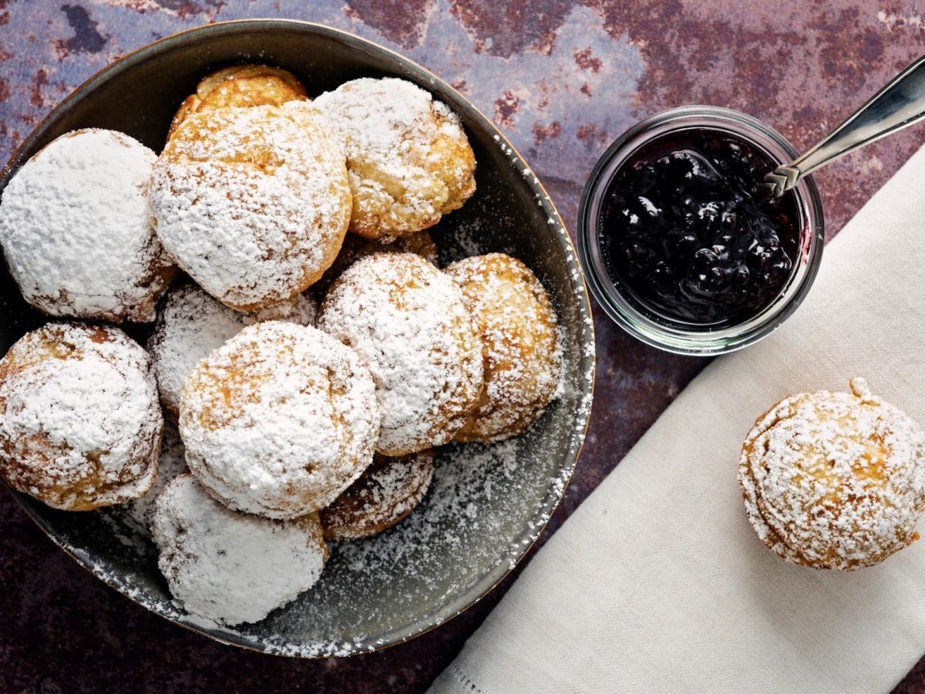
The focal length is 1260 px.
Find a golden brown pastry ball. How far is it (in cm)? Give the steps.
Position in the image: (251, 202)
Endpoints: (242, 309), (260, 107)
Apparent span = sqrt((260 - 242)^2 + (309 - 107)^2) = 203 px
Physical span: about 5.1 cm
Distance from the camera = focal length * physical span / apparent span = 1260 * 5.1 / 203 = 31.7 cm
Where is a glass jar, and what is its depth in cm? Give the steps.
Position in the image: (690, 332)
Endpoints: (677, 108), (716, 352)
Apparent span = sqrt((716 - 677)^2 + (352 - 108)^2) = 247 px
Physical span: about 7.2 cm
Distance from the camera = focal length * physical span / apparent span = 1260 * 7.2 / 247 = 36.7 cm
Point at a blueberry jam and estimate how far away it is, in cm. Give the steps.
Position in the image: (697, 230)
Endpoints: (627, 159), (771, 300)
Apparent span = sqrt((771 - 627)^2 + (300 - 159)^2) = 202 px
Physical span: about 5.7 cm
Distance from the camera = focal length * physical span / apparent span = 1260 * 5.7 / 202 = 35.6 cm
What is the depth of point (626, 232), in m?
0.359
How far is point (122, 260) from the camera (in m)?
0.324
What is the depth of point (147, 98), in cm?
34.7
